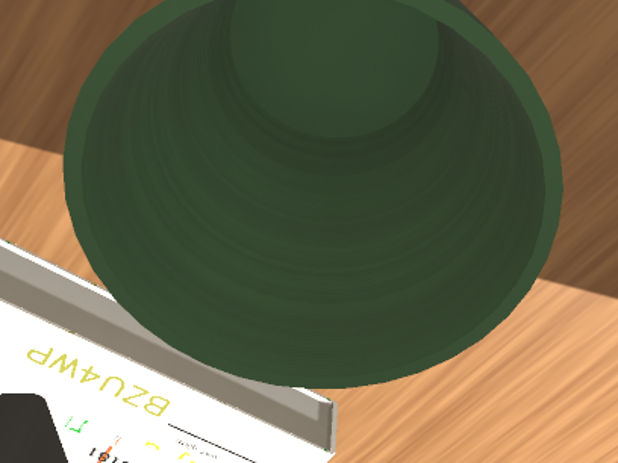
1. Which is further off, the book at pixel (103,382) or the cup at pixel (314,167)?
the book
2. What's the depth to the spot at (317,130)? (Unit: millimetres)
~216 millimetres
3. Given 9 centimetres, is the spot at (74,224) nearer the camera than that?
nope
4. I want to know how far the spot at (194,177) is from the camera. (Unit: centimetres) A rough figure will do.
~18 centimetres
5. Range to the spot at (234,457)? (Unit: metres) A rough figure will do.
~0.26 metres
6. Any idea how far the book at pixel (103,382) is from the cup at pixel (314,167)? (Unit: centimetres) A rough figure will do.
~10 centimetres
